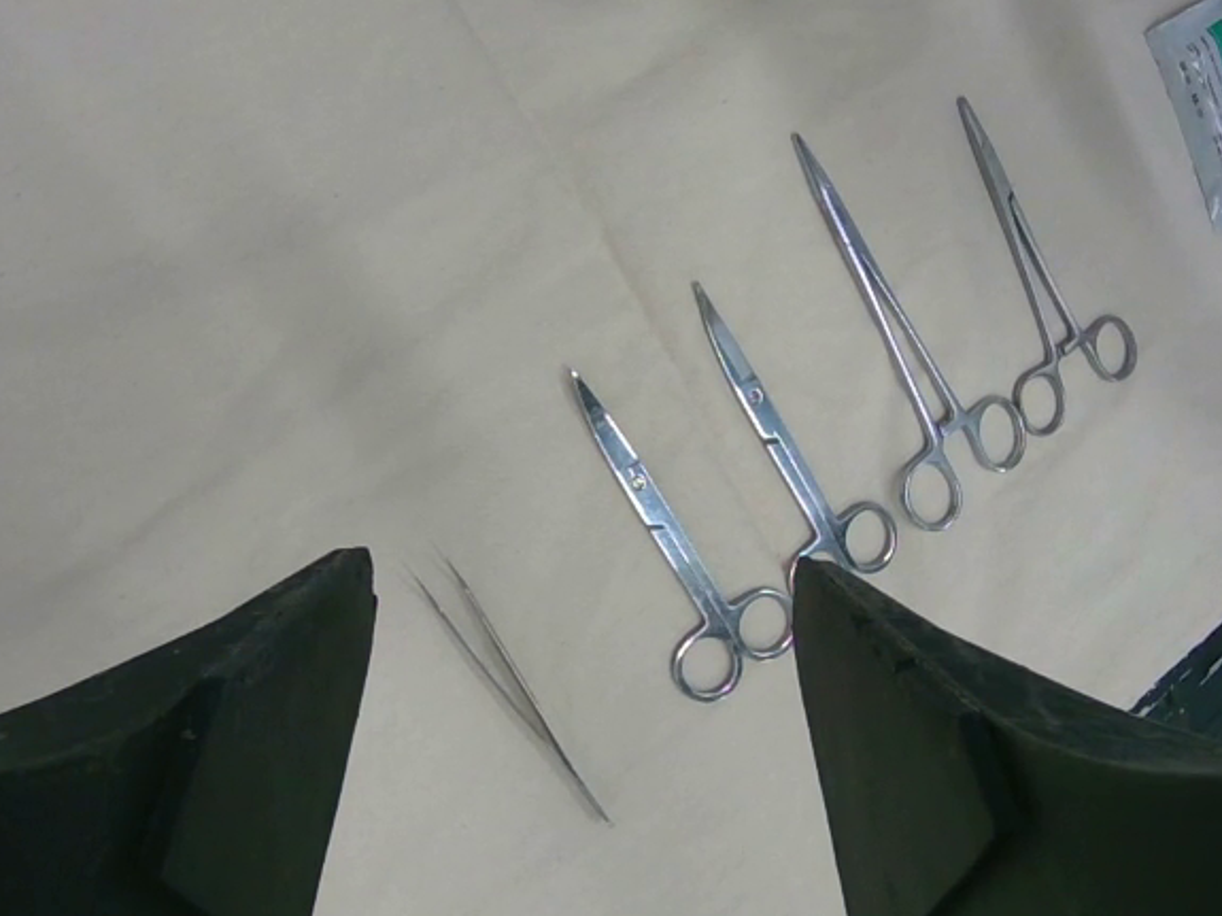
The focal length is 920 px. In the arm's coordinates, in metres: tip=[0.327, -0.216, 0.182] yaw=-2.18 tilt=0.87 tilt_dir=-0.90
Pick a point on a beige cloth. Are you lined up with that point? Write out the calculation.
Beige cloth: pixel (185, 222)
Where the gripper would land if lowered straight down: (427, 490)
Offset right in the picture ≈ -0.072 m
Offset up in the picture ≈ 0.082 m
Picture right, in the arm's axes = (cos(yaw), sin(yaw)) = (cos(-2.18), sin(-2.18)) = (-0.572, -0.820)
Picture up, in the arm's axes = (-sin(yaw), cos(yaw)) = (0.820, -0.572)
Move = offset right · picture right + offset up · picture up = -0.072 · (-0.572, -0.820) + 0.082 · (0.820, -0.572) = (0.108, 0.012) m
Goal = tip + move = (0.327, -0.216) + (0.108, 0.012) = (0.435, -0.204) m
Distance to move = √(0.108² + 0.012²) = 0.109 m
Lined up (within 0.02 m)? 0.109 ≥ 0.02, so no
